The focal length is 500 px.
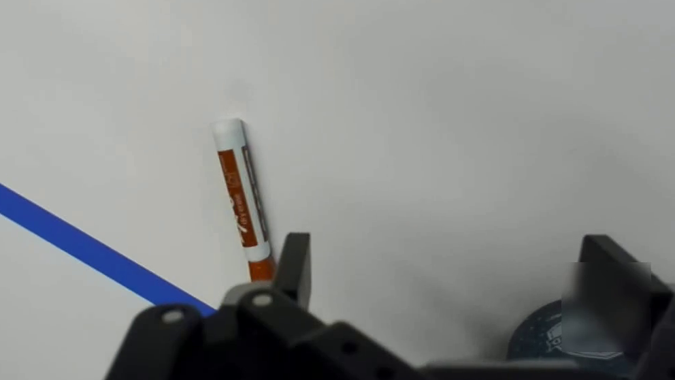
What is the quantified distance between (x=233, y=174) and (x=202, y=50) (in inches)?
3.10

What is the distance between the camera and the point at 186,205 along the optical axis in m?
0.34

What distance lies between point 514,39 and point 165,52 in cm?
20.8

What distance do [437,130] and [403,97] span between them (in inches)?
1.08

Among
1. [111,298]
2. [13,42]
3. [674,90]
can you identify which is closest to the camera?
[674,90]

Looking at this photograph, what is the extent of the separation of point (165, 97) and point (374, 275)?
177 mm

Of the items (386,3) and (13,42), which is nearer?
(386,3)

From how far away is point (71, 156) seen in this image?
1.150 feet

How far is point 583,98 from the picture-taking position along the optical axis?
0.27 m

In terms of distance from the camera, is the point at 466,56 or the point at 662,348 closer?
the point at 662,348

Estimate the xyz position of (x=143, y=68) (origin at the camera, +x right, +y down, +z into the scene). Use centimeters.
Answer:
(-12.3, -7.7, 32.1)

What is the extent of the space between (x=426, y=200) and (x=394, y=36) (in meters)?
0.10

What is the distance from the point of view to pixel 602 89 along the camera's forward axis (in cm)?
26.8

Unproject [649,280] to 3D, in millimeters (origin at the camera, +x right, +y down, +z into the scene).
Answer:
(79, 23, 124)

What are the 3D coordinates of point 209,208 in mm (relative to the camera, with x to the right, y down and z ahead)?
(-86, 12, 338)

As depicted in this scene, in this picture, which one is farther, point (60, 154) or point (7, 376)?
point (7, 376)

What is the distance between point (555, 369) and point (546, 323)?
212mm

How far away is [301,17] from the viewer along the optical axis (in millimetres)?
291

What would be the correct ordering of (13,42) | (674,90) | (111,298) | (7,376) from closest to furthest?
(674,90), (13,42), (111,298), (7,376)

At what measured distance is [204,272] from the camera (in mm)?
353

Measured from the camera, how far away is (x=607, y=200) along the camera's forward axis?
283mm

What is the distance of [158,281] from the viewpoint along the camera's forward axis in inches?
14.30

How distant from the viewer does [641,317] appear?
12.4cm
